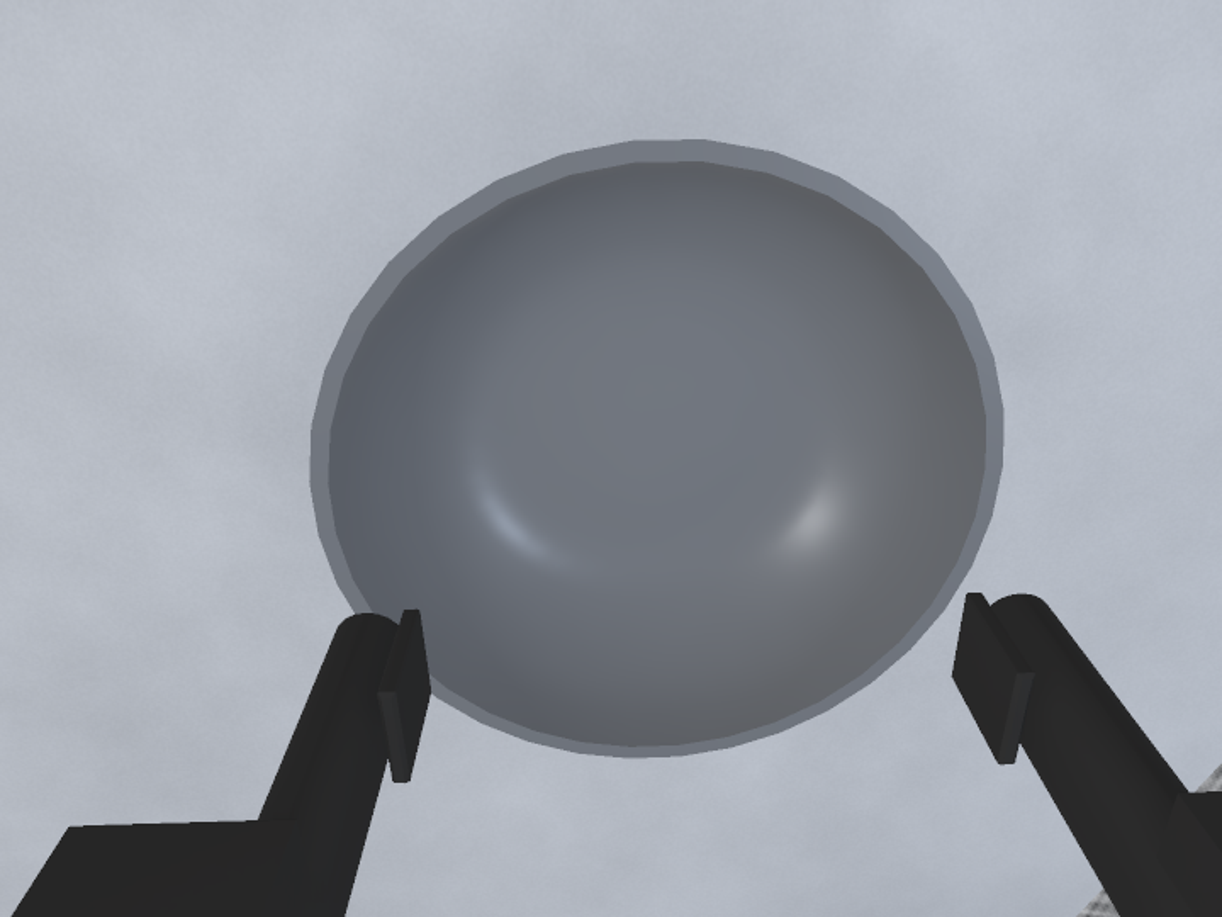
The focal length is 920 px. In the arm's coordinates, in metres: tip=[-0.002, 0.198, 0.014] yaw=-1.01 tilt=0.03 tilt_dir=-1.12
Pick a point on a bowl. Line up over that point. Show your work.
Bowl: at (659, 447)
Where the gripper would land: (646, 417)
Gap right in the image ~ 0.003 m
Gap up in the image ~ -0.007 m
Image right, in the arm's axes = (cos(yaw), sin(yaw)) = (cos(-1.01), sin(-1.01)) = (0.532, -0.847)
Image up, in the arm's axes = (-sin(yaw), cos(yaw)) = (0.847, 0.532)
Move = gap right * image right + gap up * image up = 0.003 * (0.532, -0.847) + (-0.007) * (0.847, 0.532) = (-0.004, -0.006) m
New position = tip + move = (-0.002, 0.198) + (-0.004, -0.006) = (-0.006, 0.192) m
Length of the move = sqrt((-0.004)**2 + (-0.006)**2) = 0.007 m
Lined up before the move (within 0.02 m)? 0.007 < 0.02, so yes
